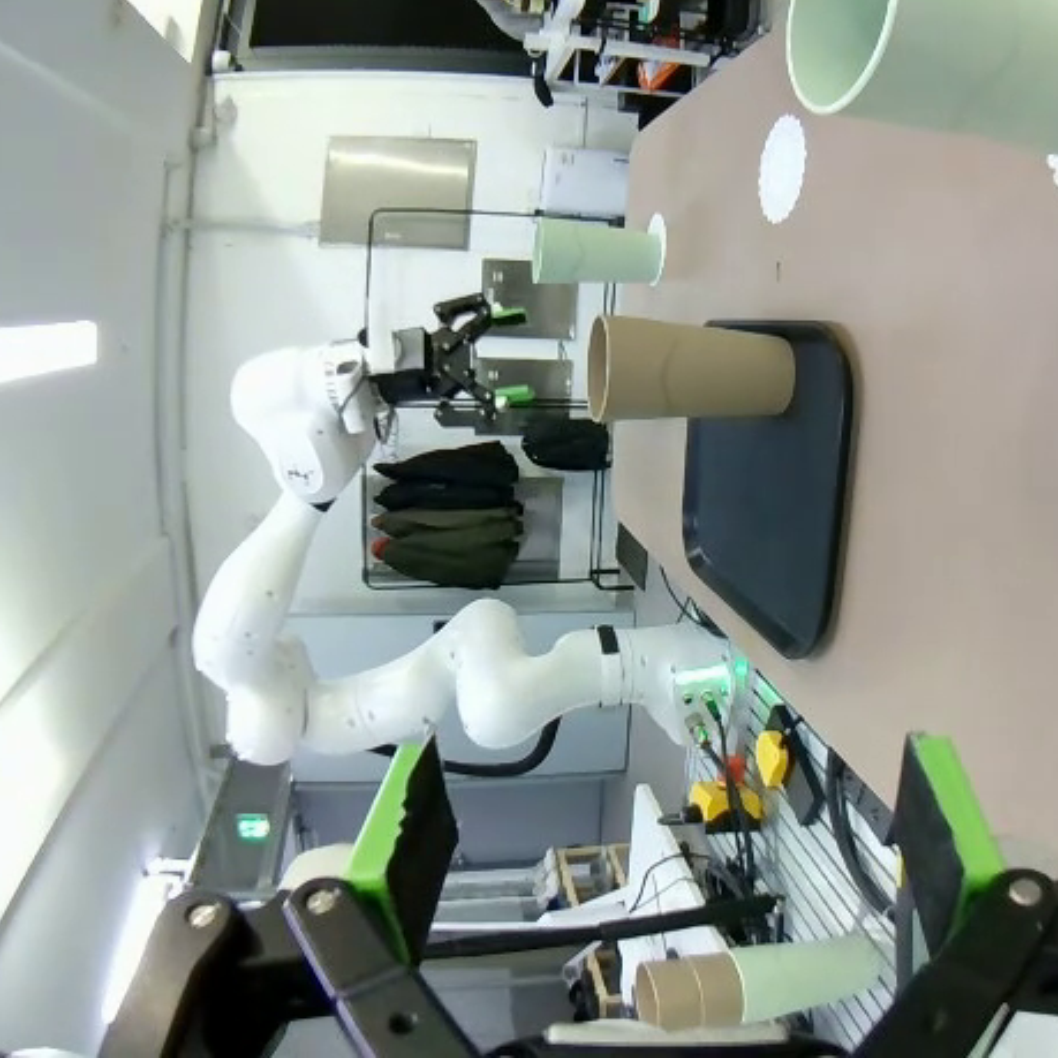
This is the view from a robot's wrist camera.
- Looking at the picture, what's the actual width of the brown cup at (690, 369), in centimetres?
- 7.2 centimetres
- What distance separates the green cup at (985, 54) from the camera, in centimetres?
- 23.7 centimetres
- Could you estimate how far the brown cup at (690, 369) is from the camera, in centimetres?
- 62.9 centimetres
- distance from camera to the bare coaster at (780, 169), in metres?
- 0.675 metres
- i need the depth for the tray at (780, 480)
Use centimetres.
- 69.4 centimetres
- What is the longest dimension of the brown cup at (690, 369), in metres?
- 0.169 metres
